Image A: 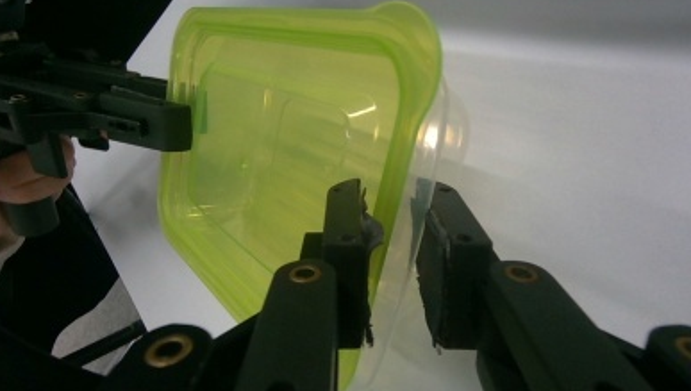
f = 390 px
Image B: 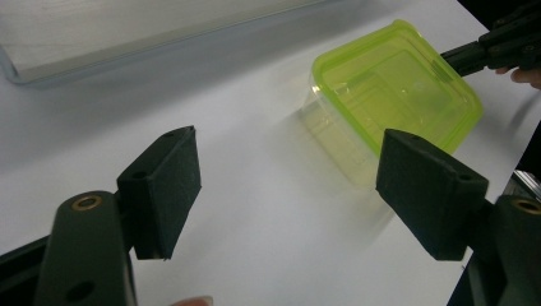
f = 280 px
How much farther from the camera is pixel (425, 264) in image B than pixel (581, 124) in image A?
6.5 centimetres.
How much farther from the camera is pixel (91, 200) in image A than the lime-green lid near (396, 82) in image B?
13.3 centimetres.
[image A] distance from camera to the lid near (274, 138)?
About 18.2 centimetres.
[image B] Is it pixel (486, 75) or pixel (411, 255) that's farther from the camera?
Pixel (486, 75).
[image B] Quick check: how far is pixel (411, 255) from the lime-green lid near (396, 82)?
About 13.9 centimetres.
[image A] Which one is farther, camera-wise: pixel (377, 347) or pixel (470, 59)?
Pixel (470, 59).
